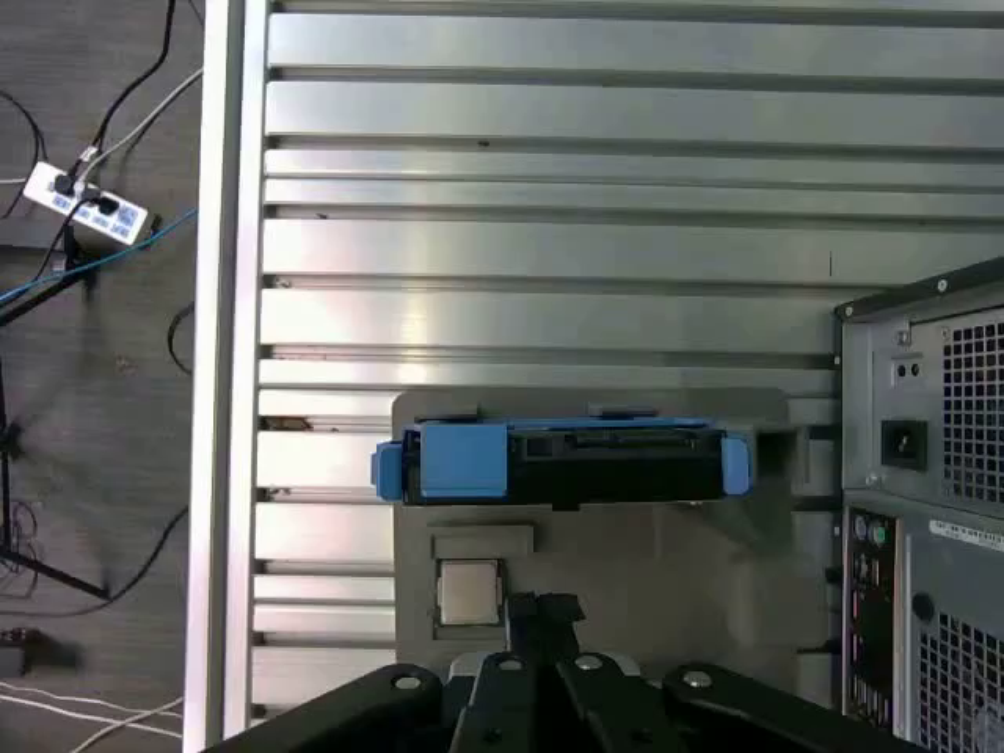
Q: From this photo, how wide is the small square processor chip at (468, 592)?
A: Approx. 36 mm
Q: Ranking the small square processor chip at (468, 592) and the disk at (557, 466) by distance from the camera, which comes out farther?
A: The small square processor chip
Q: What's the depth to the grey holder tray at (658, 563)?
A: Approx. 337 mm
